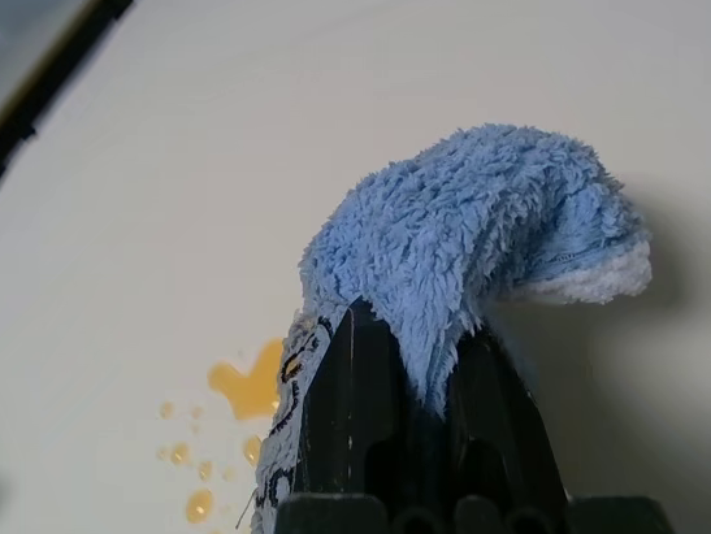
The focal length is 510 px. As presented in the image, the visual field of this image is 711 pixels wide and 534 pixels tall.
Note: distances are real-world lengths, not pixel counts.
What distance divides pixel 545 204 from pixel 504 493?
61mm

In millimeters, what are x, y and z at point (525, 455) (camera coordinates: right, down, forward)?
(24, 27, 71)

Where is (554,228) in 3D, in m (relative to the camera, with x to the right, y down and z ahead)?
(0.043, -0.008, 0.109)

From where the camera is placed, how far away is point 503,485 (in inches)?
2.71

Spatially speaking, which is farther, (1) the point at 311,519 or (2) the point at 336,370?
(2) the point at 336,370

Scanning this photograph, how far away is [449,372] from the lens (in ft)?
0.289

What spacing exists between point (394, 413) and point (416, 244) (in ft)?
0.112

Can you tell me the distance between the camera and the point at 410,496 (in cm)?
7.9

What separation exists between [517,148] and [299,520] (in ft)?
0.266

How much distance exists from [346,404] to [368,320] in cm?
2.2

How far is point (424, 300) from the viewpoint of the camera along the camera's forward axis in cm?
9.3

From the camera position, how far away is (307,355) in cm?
11.4

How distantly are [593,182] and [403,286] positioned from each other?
47mm

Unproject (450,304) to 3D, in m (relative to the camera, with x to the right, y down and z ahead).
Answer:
(0.017, 0.007, 0.092)

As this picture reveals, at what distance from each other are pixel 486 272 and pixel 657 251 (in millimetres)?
88

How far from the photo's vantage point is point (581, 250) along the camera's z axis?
0.356ft

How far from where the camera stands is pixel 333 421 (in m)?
0.079

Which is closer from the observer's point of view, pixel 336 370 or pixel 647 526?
pixel 647 526

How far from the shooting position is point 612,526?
0.057m

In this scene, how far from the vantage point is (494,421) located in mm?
77
